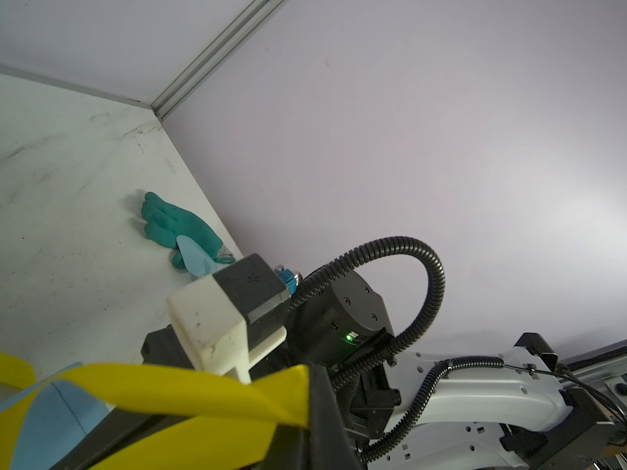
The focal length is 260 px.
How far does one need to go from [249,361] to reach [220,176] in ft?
2.066

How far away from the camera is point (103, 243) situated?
36.2 centimetres

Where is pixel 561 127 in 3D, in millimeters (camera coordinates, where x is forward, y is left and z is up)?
(525, -497, 201)

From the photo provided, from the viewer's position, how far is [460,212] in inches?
23.67

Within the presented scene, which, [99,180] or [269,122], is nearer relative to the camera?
[99,180]

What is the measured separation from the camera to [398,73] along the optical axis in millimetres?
553

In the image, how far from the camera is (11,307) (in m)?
0.254

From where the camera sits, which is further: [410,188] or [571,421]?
[410,188]

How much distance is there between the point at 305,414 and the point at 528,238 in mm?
710

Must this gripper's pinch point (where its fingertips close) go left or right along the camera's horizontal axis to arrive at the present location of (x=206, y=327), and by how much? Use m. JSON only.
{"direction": "left", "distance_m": 0.041}

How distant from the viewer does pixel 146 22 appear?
0.449 metres

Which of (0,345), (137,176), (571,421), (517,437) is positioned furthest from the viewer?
(137,176)

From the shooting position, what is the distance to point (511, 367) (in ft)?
0.953

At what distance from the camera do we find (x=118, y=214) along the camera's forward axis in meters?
0.402

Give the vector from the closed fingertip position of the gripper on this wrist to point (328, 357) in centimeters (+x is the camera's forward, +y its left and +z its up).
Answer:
(10.1, -1.1, -3.6)

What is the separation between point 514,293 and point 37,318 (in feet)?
2.755

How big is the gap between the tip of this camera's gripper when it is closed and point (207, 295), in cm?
5.4

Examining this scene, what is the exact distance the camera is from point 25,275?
0.274 meters

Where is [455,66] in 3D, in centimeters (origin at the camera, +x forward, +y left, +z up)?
(53.2, -28.9, 32.1)

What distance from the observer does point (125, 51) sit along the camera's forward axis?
0.476 meters

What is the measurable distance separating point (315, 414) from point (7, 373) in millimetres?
315

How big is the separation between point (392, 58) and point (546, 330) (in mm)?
693

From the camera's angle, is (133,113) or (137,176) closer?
(137,176)

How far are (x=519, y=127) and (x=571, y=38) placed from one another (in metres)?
0.158

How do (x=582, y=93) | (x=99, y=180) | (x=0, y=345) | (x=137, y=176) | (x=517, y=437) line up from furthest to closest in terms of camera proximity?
1. (x=582, y=93)
2. (x=137, y=176)
3. (x=99, y=180)
4. (x=517, y=437)
5. (x=0, y=345)

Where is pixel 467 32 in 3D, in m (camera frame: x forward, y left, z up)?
(0.514, -0.303, 0.373)

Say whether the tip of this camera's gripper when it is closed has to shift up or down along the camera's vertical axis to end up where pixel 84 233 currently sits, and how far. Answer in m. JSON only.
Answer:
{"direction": "up", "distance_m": 0.052}
